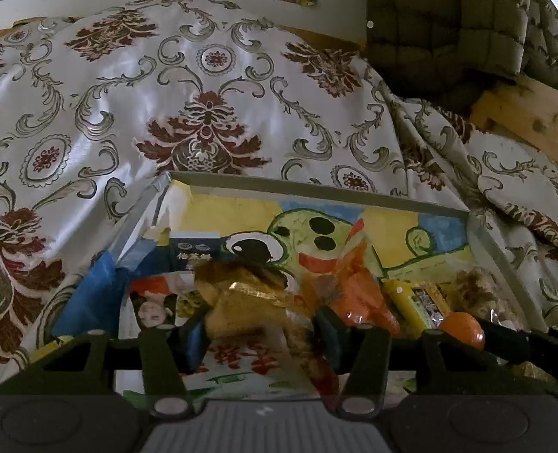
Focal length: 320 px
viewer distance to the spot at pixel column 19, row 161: 27.6 centimetres
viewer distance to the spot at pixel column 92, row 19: 43.7 centimetres
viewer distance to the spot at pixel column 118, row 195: 30.6 centimetres
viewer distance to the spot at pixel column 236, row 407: 5.8 centimetres
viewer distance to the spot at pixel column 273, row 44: 51.7 centimetres
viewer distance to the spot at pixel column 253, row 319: 13.4 centimetres
